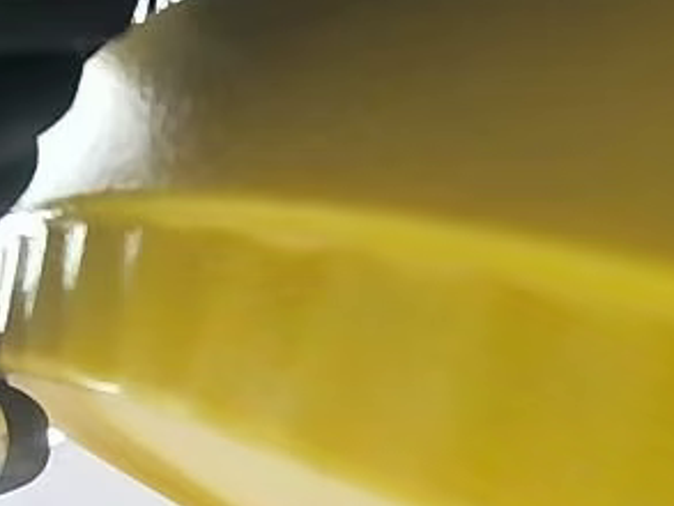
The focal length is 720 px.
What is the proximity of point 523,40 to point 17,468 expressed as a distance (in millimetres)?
119

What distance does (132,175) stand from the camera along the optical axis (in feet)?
0.243

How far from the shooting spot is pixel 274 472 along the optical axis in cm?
6.8

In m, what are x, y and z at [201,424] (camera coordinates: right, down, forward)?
(-0.014, 0.017, 0.071)

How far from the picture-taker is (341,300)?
0.062 m

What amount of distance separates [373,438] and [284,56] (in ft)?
0.118

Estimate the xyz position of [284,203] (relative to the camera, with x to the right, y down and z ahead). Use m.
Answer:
(-0.005, -0.004, 0.064)

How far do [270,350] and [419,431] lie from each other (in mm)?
16

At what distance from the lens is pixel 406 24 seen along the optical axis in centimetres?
6.5

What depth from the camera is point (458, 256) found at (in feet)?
0.179

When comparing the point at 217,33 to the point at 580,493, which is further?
the point at 217,33

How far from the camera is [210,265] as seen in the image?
0.229 feet

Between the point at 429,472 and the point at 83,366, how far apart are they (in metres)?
0.042

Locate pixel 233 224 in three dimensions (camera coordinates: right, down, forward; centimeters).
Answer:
(-1.0, -0.3, 6.7)

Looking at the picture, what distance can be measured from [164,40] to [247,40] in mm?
12

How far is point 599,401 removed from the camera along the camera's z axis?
51mm

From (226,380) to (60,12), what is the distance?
0.036 m

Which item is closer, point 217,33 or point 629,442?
point 629,442

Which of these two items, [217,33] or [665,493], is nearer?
[665,493]

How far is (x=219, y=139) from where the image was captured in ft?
0.228

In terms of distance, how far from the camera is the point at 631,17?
0.055 m
